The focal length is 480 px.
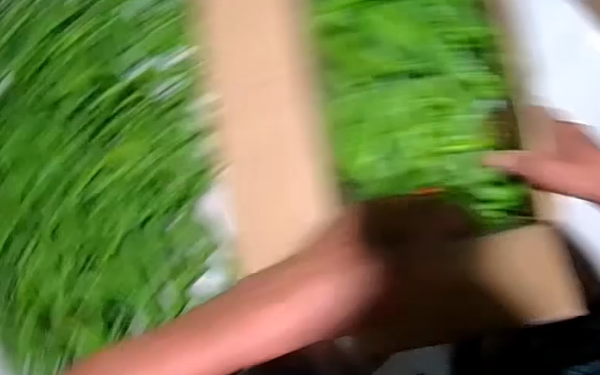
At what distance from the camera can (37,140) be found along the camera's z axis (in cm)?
73.2

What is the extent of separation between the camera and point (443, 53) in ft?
1.462

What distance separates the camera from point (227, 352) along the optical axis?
0.262 m

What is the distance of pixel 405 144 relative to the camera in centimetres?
44.6

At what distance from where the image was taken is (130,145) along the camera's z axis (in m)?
0.736

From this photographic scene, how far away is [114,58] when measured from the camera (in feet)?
2.536

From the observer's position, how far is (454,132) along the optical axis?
0.444m

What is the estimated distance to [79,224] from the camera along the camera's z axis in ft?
2.386

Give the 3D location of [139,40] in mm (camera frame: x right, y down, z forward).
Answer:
(-296, -264, 800)

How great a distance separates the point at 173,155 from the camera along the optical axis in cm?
74.9

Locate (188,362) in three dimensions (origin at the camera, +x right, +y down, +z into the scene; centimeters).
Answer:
(-6.7, 10.2, 26.0)

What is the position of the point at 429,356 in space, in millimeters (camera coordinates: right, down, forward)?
(207, 277, 719)
